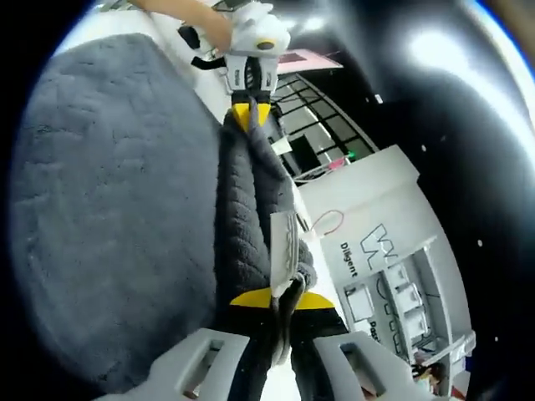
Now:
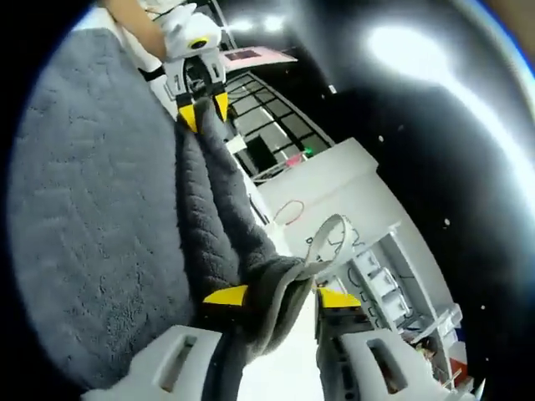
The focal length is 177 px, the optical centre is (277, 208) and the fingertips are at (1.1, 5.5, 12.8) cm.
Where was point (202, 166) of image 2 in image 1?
[249, 172]
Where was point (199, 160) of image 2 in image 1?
[246, 166]
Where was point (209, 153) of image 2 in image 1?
[256, 158]
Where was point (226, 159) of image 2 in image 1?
[273, 166]
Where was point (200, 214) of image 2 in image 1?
[241, 222]
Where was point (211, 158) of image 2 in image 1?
[257, 163]
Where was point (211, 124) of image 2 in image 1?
[257, 125]
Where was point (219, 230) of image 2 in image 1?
[258, 240]
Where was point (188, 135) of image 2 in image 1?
[238, 139]
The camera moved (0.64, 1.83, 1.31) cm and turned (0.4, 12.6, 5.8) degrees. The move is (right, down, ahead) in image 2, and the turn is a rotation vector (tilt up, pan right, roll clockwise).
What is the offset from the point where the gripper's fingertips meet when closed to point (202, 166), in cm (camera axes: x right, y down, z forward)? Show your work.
Match in image 1: (249, 172)
Lens distortion: too large to triangulate
Depth by eye ≈ 19.0 cm
Right of the camera ≈ -8.8 cm
Down from the camera ≈ -4.9 cm
Offset = (right, down, depth) - fingertips = (-8.8, -4.9, 19.0) - (1.1, 5.5, 12.8) = (-9.9, -10.4, 6.2) cm
Between the fingers? no
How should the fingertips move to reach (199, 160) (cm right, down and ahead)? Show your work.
Match in image 1: (246, 166)
Lens distortion: too large to triangulate
Depth by eye ≈ 19.1 cm
Right of the camera ≈ -9.4 cm
Down from the camera ≈ -5.7 cm
Offset = (right, down, depth) - fingertips = (-9.4, -5.7, 19.1) - (1.1, 5.5, 12.8) = (-10.5, -11.2, 6.3) cm
Between the fingers? no
